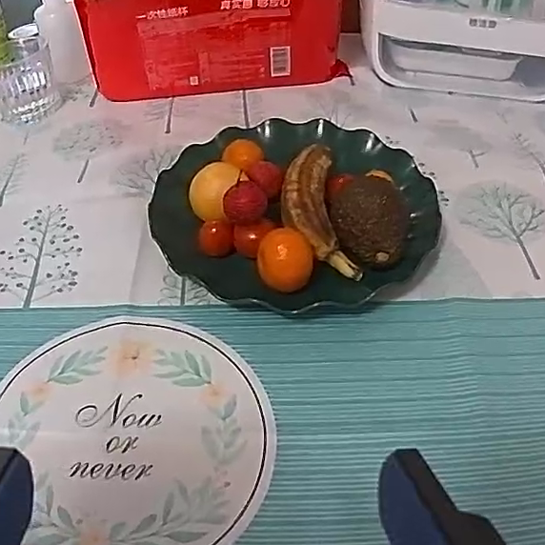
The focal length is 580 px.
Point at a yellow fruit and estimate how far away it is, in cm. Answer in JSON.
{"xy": [205, 193], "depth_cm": 46.1}
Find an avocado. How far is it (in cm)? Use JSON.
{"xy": [370, 215], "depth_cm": 40.9}
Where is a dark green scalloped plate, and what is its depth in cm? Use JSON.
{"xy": [232, 279], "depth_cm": 43.1}
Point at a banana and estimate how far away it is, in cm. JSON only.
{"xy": [306, 176], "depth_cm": 46.1}
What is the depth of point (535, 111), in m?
0.585
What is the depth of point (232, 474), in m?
0.345
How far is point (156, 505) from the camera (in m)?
0.336
